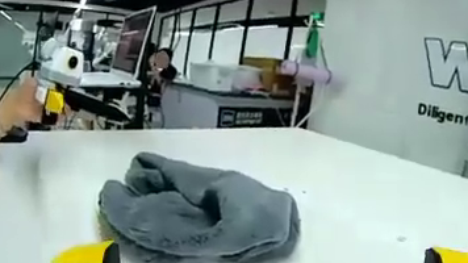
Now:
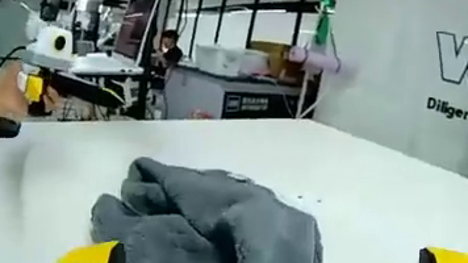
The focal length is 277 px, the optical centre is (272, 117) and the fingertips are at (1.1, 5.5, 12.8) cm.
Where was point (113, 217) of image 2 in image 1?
[118, 197]
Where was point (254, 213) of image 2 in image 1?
[237, 185]
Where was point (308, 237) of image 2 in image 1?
[284, 207]
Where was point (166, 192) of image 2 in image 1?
[163, 175]
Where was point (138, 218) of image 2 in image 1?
[139, 197]
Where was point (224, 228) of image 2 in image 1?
[211, 194]
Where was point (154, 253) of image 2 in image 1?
[152, 218]
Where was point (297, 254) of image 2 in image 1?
[273, 217]
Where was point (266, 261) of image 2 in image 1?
[245, 218]
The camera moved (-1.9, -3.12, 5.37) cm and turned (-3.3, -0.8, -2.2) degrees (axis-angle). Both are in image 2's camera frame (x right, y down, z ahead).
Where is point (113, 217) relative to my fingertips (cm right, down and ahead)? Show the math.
Match in image 1: (118, 197)
Lens distortion: too large to triangulate
Estimated depth ≈ 22.6 cm
Right of the camera ≈ -15.5 cm
Down from the camera ≈ 9.7 cm
From the fingertips = (right, down, depth) − fingertips = (-15.5, 9.7, 22.6) − (1.1, 5.5, 12.8) = (-16.6, 4.2, 9.8) cm
Would closing now pinch that exact spot? no
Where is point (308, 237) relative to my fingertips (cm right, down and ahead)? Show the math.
Match in image 1: (284, 207)
Lens distortion: too large to triangulate
Estimated depth ≈ 23.9 cm
Right of the camera ≈ 3.3 cm
Down from the camera ≈ 11.1 cm
From the fingertips = (right, down, depth) − fingertips = (3.3, 11.1, 23.9) − (1.1, 5.5, 12.8) = (2.2, 5.6, 11.1) cm
Would closing now pinch that exact spot? no
